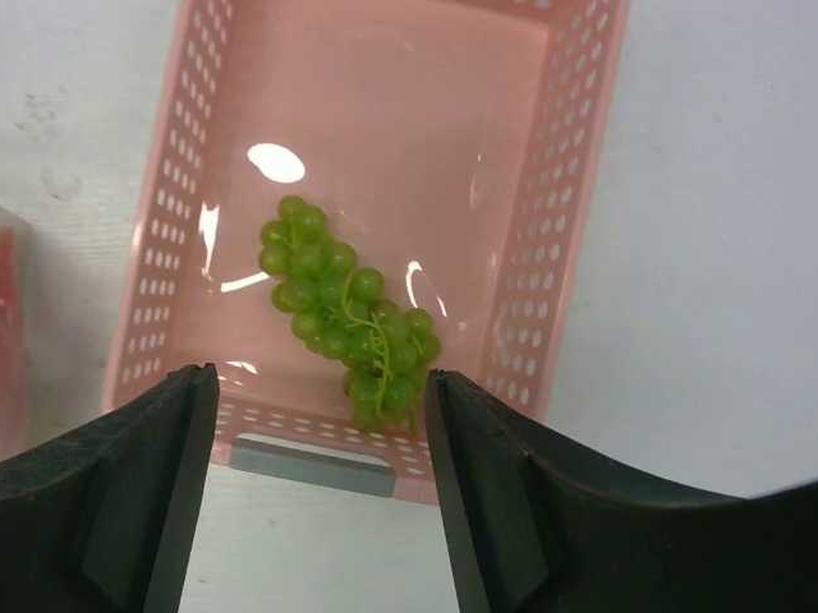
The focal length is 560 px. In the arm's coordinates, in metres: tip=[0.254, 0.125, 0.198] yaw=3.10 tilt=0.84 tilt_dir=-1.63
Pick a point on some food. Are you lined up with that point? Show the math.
Food: pixel (354, 328)
Going straight down, the gripper lands at: (314, 329)
Offset right in the picture ≈ 0.022 m
Offset up in the picture ≈ 0.000 m
Picture right, in the arm's axes = (cos(yaw), sin(yaw)) = (cos(3.10), sin(3.10)) = (-0.999, 0.042)
Picture up, in the arm's axes = (-sin(yaw), cos(yaw)) = (-0.042, -0.999)
Move = offset right * picture right + offset up * picture up = 0.022 * (-0.999, 0.042) + 0.000 * (-0.042, -0.999) = (-0.022, 0.001) m
Goal = tip + move = (0.254, 0.125) + (-0.022, 0.001) = (0.232, 0.126) m
Distance to move = sqrt((-0.022)^2 + 0.001^2) = 0.022 m
Lined up (within 0.02 m)? 0.022 >= 0.02, so no
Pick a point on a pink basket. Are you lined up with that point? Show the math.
Pink basket: pixel (433, 98)
Going straight down, the gripper lands at: (314, 329)
Offset right in the picture ≈ 0.074 m
Offset up in the picture ≈ 0.142 m
Picture right, in the arm's axes = (cos(yaw), sin(yaw)) = (cos(3.10), sin(3.10)) = (-0.999, 0.042)
Picture up, in the arm's axes = (-sin(yaw), cos(yaw)) = (-0.042, -0.999)
Move = offset right * picture right + offset up * picture up = 0.074 * (-0.999, 0.042) + 0.142 * (-0.042, -0.999) = (-0.080, -0.139) m
Goal = tip + move = (0.254, 0.125) + (-0.080, -0.139) = (0.174, -0.014) m
Distance to move = sqrt((-0.080)^2 + (-0.139)^2) = 0.160 m
Lined up (within 0.02 m)? 0.160 >= 0.02, so no
